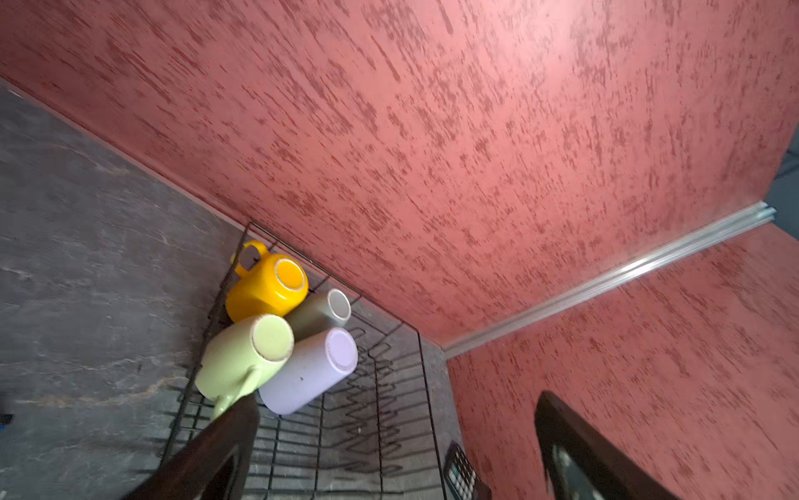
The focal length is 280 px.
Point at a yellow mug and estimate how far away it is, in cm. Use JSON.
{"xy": [270, 290], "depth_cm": 38.2}
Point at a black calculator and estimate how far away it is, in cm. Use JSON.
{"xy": [464, 483], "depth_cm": 70.9}
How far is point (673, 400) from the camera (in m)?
0.662
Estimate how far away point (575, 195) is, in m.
0.594
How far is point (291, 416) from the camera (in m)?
0.444
